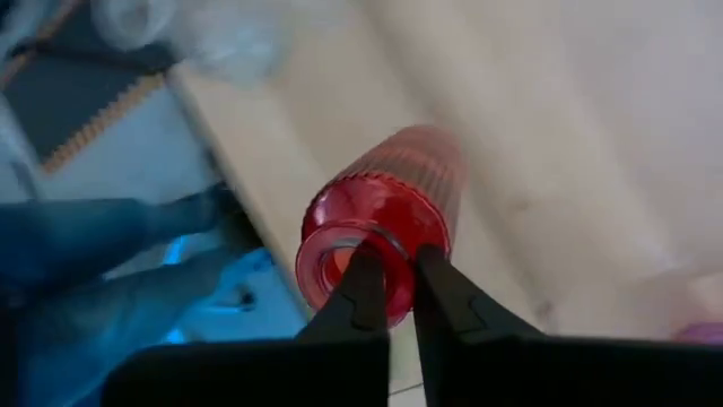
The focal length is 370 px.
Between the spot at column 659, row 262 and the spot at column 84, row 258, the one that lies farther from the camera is the spot at column 84, row 258.
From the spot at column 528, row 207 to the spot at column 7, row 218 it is 78.9cm.
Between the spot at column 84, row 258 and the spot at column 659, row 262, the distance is 89.0cm.
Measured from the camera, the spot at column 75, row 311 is 64.0cm away.
